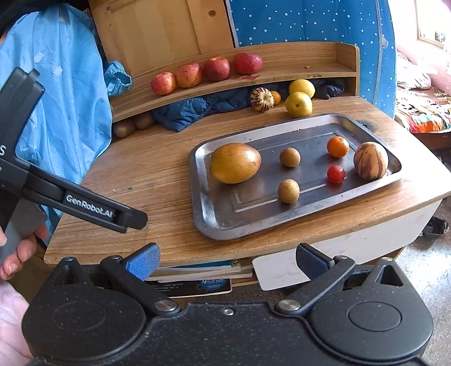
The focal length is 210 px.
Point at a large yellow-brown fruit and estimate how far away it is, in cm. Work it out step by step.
Location: (235, 162)
Edge pixels: (210, 162), (260, 164)
Apparent size = √((260 − 210)² + (164 − 162)²) = 50 px
Actual size ≈ 6.5 cm
Depth = focal length × actual size ÷ apparent size = 210 × 6.5 ÷ 50 = 27.3 cm
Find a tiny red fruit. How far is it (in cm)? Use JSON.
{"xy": [336, 174], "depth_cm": 23.8}
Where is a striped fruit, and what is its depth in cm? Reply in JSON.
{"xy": [370, 160], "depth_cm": 21.3}
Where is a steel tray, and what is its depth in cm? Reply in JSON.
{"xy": [198, 197], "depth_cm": 25.8}
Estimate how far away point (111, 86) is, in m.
0.435
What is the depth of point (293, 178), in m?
0.270
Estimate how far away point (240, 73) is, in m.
0.452
